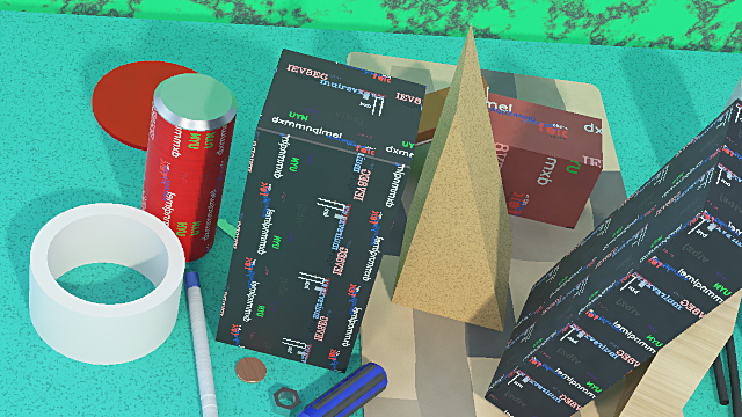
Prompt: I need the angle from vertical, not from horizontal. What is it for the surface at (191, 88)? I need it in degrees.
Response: 90

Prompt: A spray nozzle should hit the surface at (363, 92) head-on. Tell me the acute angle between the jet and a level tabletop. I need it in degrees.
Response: 90

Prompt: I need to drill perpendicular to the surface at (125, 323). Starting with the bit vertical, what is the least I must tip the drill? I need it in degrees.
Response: 90

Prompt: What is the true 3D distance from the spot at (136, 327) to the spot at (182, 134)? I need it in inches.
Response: 4.8

